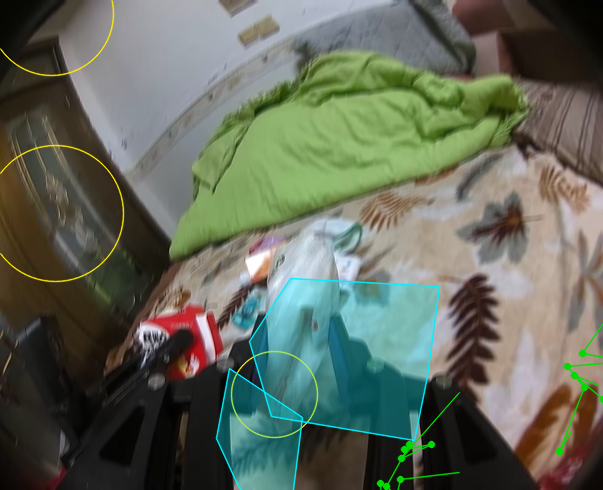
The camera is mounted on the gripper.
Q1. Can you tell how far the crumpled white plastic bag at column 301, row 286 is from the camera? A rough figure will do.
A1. 12 centimetres.

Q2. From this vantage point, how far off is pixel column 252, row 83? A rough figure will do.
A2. 74 centimetres.

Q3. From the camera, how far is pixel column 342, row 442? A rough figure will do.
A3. 15 centimetres.

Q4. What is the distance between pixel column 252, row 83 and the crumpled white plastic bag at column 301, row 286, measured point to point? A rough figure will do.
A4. 100 centimetres.

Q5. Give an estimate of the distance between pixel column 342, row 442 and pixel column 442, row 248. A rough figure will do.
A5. 26 centimetres.

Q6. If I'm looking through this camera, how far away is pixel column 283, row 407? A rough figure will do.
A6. 11 centimetres.

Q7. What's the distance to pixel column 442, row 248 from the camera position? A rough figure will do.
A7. 26 centimetres.

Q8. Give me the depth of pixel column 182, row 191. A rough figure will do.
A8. 111 centimetres.

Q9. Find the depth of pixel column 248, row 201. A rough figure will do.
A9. 64 centimetres.

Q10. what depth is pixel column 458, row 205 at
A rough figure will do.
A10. 31 centimetres.

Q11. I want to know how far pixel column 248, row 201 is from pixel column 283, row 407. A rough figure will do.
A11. 60 centimetres.

